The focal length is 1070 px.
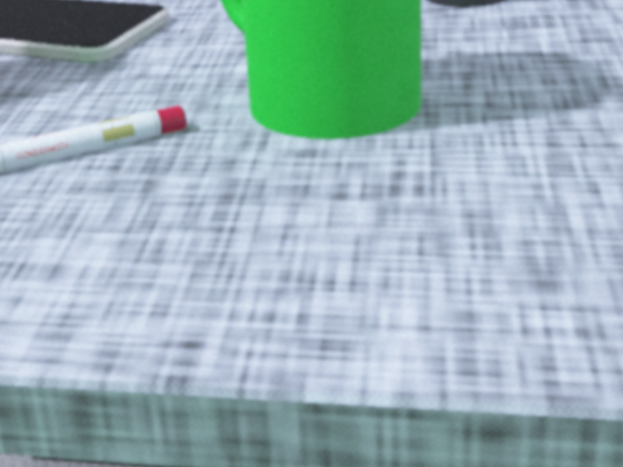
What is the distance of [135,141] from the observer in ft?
1.47

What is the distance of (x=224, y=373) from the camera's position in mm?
307

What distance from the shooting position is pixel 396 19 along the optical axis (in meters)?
0.43

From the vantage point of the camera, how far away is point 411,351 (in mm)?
314

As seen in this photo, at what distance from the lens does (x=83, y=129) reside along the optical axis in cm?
43.5

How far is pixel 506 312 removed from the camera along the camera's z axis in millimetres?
330
